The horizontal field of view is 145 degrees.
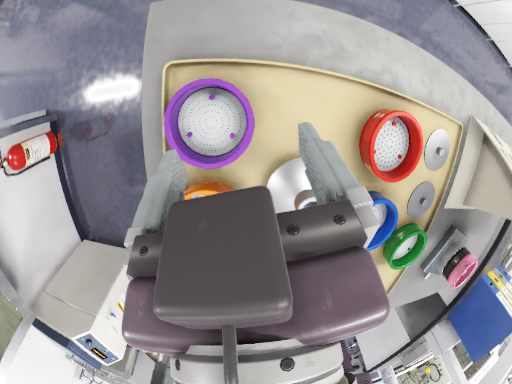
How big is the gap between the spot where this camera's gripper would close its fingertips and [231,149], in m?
0.063

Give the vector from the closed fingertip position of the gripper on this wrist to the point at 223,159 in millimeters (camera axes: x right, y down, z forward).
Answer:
(-19, 1, 44)

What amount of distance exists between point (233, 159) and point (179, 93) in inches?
3.34

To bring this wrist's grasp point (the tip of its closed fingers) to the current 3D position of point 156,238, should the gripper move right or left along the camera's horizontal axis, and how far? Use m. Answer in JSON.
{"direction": "left", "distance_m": 0.028}

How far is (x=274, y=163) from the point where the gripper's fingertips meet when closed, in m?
0.086

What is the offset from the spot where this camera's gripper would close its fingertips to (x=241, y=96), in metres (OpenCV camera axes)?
(0.000, -0.054, 0.016)

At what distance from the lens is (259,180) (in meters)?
0.241

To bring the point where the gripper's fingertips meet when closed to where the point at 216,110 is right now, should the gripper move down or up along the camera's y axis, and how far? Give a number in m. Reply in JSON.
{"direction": "up", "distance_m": 0.051}

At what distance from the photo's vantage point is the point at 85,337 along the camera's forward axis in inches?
23.58

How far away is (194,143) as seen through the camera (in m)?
0.209

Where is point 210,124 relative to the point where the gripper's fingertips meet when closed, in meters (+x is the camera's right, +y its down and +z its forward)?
(-0.034, -0.038, 0.047)

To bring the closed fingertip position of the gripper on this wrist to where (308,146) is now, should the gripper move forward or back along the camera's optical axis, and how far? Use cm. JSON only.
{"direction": "back", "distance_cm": 3.4}

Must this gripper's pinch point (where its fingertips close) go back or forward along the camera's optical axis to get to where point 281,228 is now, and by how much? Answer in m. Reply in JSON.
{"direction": "back", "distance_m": 0.083}

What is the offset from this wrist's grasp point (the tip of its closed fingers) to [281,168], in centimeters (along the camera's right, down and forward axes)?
(4.2, 0.7, 6.9)

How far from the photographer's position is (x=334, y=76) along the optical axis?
0.185 meters

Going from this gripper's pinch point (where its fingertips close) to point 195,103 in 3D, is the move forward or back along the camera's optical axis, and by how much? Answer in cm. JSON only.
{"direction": "forward", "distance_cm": 3.6}

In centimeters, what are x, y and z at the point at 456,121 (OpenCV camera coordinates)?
(32.0, -11.3, 19.3)

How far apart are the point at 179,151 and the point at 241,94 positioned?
0.272 feet

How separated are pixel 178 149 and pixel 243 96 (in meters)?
0.083

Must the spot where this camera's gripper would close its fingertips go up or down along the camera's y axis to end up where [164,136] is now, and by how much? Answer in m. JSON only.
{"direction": "up", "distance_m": 0.029}
